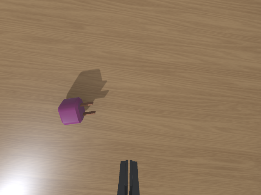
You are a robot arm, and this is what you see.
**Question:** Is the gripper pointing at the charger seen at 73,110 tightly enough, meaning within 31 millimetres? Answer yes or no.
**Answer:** no

